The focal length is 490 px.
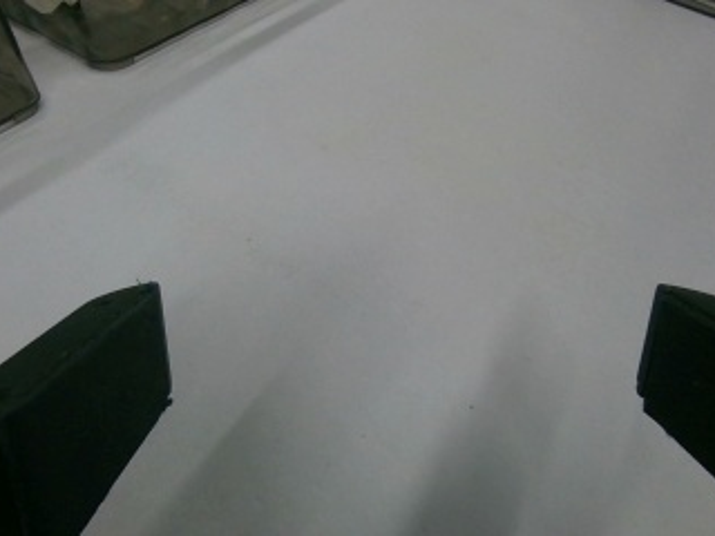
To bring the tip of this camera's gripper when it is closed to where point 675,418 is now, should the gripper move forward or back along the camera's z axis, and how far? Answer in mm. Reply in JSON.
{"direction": "back", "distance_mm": 37}

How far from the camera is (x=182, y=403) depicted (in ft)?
0.393

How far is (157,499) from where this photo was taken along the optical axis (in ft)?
0.350

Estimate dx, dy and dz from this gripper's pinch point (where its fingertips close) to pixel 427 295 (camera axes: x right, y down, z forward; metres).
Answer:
(0.011, 0.001, 0.035)

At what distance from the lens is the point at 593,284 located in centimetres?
16.0

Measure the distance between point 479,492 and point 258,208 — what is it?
0.348 ft

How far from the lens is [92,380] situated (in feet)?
0.216

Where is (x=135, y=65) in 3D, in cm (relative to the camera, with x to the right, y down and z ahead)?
(-9.1, -8.3, 19.9)

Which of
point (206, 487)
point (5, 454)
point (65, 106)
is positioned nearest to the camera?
point (5, 454)

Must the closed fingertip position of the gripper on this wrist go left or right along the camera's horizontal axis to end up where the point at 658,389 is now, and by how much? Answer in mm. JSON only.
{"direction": "right", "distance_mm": 40}

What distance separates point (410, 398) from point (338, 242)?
0.181 feet

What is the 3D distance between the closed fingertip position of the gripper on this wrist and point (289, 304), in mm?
40

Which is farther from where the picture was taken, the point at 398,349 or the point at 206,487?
the point at 398,349

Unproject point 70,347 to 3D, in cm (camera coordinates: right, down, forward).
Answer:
(-3.8, 1.1, 6.5)

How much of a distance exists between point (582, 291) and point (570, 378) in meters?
0.033

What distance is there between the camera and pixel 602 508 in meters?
0.117

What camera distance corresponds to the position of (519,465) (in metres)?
0.121

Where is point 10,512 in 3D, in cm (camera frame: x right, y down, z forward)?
(-3.9, 2.7, 5.4)

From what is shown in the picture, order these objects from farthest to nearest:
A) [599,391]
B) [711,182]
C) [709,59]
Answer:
[709,59] > [711,182] > [599,391]

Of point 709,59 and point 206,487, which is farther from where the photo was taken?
point 709,59

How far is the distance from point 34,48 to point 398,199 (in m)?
0.162

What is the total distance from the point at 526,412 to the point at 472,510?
0.031 meters

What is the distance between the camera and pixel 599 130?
0.213 metres

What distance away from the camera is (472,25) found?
257 mm

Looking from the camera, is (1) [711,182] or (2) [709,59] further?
(2) [709,59]

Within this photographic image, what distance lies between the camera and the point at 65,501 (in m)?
0.061

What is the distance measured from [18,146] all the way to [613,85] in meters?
0.257
